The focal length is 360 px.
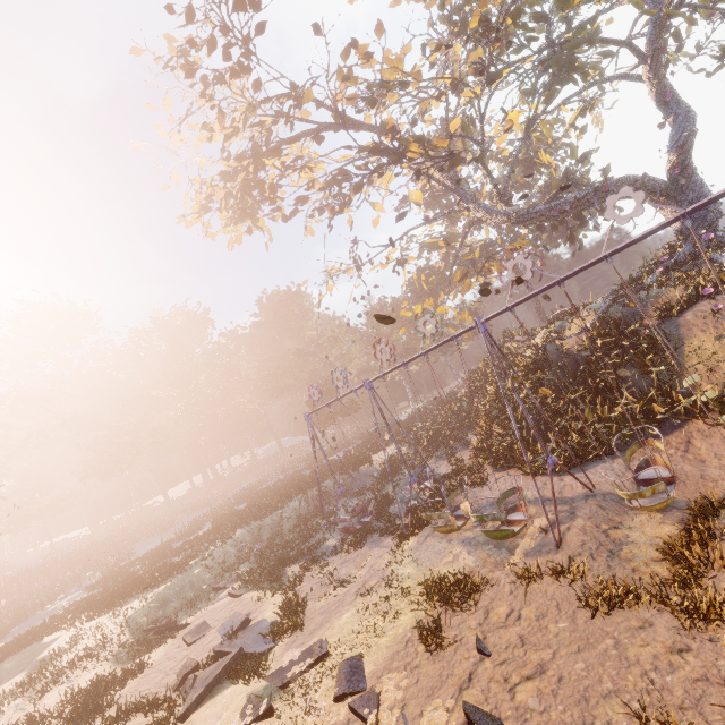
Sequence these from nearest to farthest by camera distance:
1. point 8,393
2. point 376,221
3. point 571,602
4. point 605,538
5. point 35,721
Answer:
point 571,602 → point 605,538 → point 35,721 → point 376,221 → point 8,393

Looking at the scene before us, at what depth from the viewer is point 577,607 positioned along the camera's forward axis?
22.7 feet

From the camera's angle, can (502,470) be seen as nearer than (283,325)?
Yes

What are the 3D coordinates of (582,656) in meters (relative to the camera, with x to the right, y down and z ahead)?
(3.73, 4.98, 6.14)

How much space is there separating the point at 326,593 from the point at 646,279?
2087 cm

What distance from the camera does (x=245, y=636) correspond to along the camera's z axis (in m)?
11.8

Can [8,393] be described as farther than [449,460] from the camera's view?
Yes

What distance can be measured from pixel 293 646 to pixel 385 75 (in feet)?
79.0

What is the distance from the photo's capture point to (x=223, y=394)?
227 feet

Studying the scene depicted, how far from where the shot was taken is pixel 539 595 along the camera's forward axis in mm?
7938

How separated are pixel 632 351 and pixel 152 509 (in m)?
83.6

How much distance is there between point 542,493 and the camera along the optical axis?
12.7 metres

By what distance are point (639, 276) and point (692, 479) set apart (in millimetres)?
14050

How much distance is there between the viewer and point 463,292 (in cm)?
3003

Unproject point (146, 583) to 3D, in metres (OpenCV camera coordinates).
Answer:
(-12.65, 12.98, 21.25)

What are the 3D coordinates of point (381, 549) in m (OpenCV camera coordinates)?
(0.73, 7.36, 14.23)

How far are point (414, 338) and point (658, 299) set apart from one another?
4298 cm

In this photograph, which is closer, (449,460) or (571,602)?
(571,602)

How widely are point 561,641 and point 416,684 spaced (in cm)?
290

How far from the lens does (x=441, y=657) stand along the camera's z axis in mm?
7508

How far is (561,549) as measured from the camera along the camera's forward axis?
911 cm

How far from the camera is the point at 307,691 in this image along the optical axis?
8281 millimetres

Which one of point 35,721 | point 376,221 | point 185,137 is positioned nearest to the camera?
point 35,721
